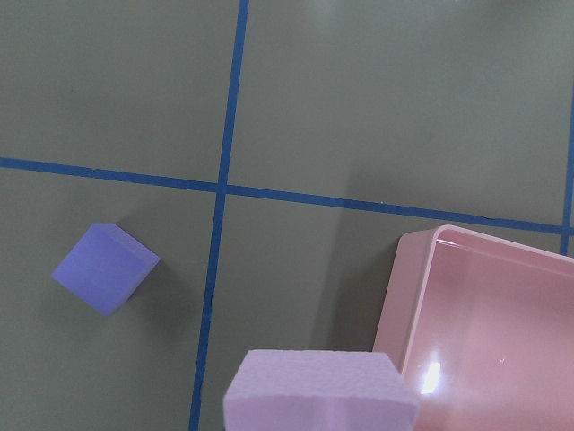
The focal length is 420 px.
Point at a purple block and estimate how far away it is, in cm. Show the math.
Location: (282, 390)
Edges: (228, 390), (410, 390)
Span in the image = 410 - 228 = 182 px
Physical span ~ 5.3 cm
Depth = focal length * physical span / span in the image = 420 * 5.3 / 182 = 12.2 cm
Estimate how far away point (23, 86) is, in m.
0.425
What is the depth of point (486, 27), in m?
0.473
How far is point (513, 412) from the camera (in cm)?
47.7
